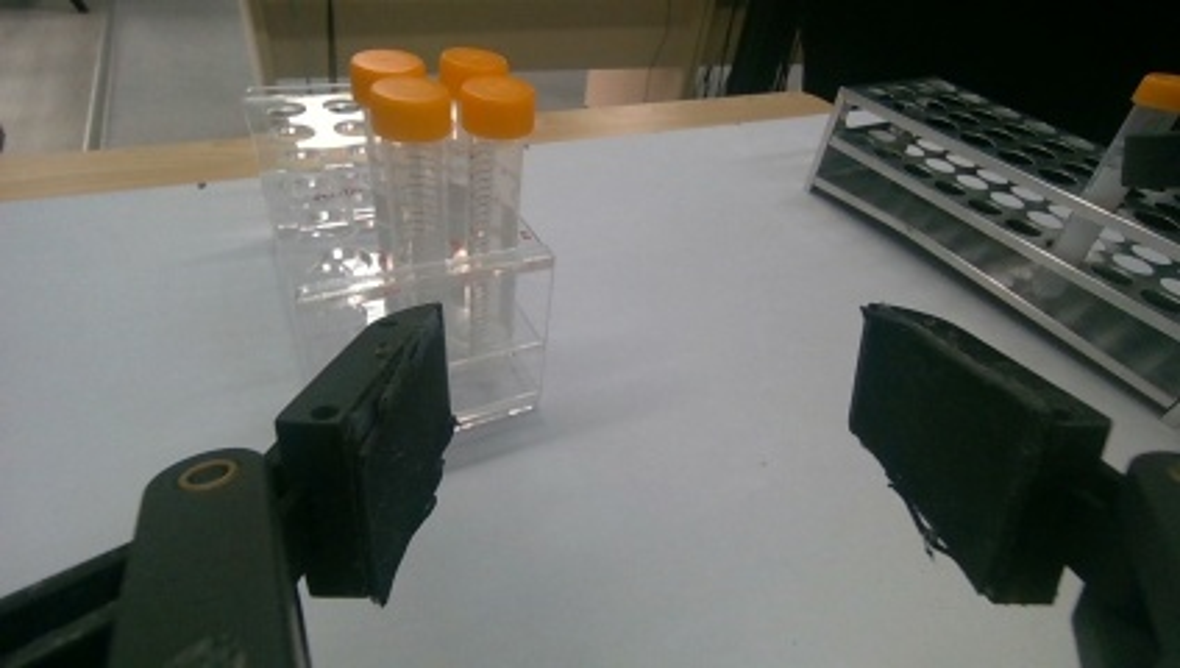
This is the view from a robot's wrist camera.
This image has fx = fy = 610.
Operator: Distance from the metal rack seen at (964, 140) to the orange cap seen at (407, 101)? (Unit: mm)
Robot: ~323 mm
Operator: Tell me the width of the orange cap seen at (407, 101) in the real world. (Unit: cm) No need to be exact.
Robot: ~2 cm
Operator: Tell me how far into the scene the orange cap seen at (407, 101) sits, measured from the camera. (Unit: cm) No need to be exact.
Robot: ~15 cm
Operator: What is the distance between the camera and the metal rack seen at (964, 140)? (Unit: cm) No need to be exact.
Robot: ~34 cm
